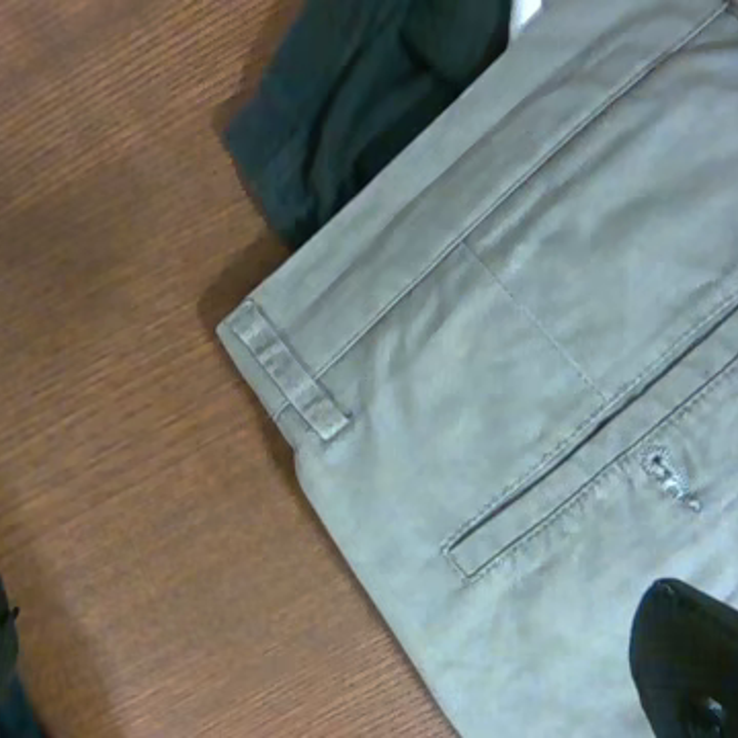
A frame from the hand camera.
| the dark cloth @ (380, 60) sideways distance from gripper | Right: 1.9 centimeters |
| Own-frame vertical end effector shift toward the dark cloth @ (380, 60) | Up |
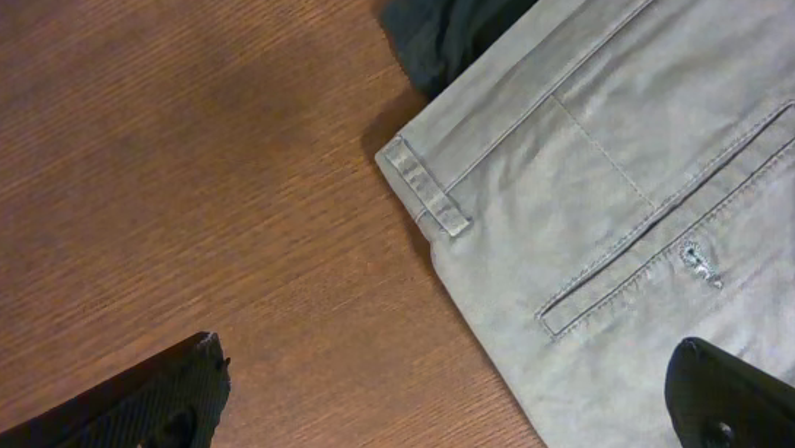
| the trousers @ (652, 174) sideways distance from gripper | Right: 8.8 centimeters |
